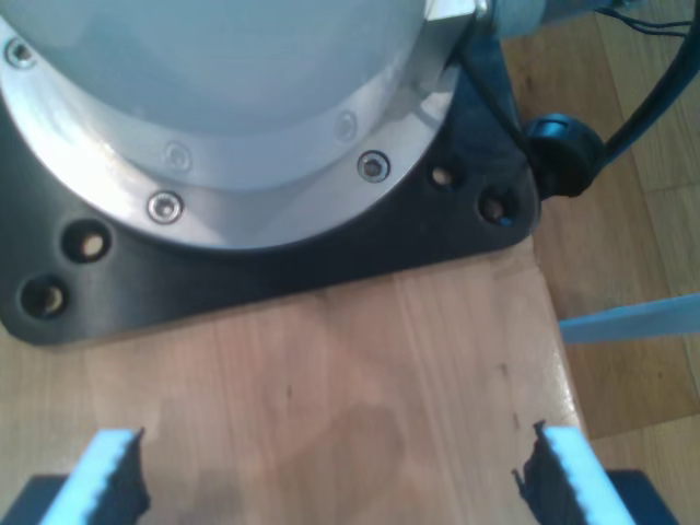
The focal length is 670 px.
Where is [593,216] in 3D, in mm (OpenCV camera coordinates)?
(363, -77, 1006)

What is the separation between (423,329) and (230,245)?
0.196 feet

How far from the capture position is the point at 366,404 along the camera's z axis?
0.182 metres

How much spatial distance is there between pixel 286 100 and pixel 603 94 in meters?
1.080

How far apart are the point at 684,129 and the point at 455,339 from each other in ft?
3.302

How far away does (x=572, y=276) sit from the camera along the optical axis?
99.2 centimetres

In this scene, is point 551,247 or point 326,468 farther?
point 551,247

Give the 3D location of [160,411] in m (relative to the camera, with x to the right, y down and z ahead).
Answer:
(-0.050, 0.038, 0.176)

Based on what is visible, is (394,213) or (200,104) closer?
(200,104)

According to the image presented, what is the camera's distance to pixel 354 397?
0.182m

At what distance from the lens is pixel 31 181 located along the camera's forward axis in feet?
0.577

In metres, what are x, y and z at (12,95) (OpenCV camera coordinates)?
(-0.083, -0.042, 0.164)

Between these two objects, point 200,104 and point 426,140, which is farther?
point 426,140

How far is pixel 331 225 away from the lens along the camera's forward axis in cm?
16.5

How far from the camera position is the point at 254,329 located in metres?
0.182

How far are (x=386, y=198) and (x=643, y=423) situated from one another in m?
0.928

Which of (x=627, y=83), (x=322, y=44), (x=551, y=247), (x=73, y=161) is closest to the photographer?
(x=322, y=44)

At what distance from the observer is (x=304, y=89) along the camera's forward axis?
9.1 cm

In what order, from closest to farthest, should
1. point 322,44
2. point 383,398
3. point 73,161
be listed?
point 322,44 < point 73,161 < point 383,398

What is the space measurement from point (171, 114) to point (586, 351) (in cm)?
96.9

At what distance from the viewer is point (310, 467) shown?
0.585ft

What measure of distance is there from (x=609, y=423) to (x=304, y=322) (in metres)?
0.898

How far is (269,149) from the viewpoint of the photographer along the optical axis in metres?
0.112
